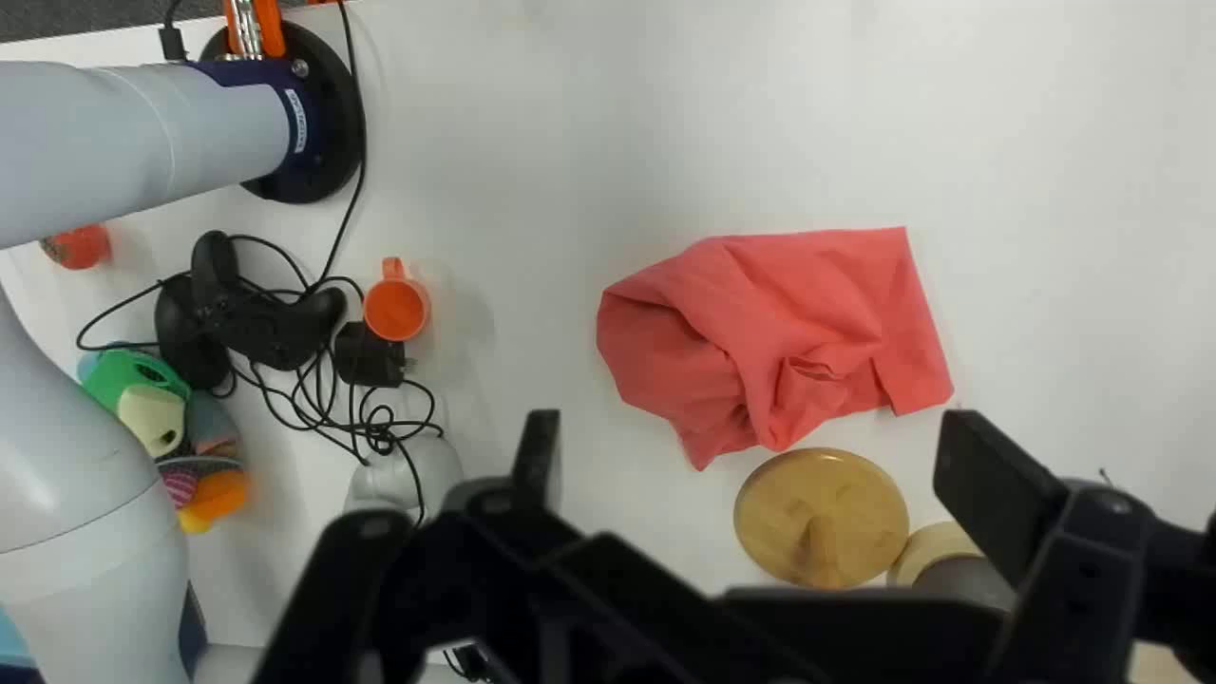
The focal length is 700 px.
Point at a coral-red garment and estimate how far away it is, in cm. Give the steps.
Location: (779, 327)
Edge pixels: (615, 382), (923, 293)
Apparent size = √((923 - 615)² + (382 - 293)²) = 321 px
Real size ≈ 26.6 cm
Distance from the camera = focal length × real size / apparent size = 700 × 26.6 / 321 = 58.0 cm
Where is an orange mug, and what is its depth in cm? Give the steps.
Location: (398, 306)
Edge pixels: (381, 338), (412, 279)
Apparent size = √((412 - 381)² + (338 - 279)²) = 67 px
Real size ≈ 6.4 cm
Distance from the camera = focal length × real size / apparent size = 700 × 6.4 / 67 = 66.9 cm
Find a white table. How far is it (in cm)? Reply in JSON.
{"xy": [532, 142], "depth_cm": 61.0}
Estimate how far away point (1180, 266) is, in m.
0.545
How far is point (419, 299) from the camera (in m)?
0.667
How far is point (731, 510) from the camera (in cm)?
73.2
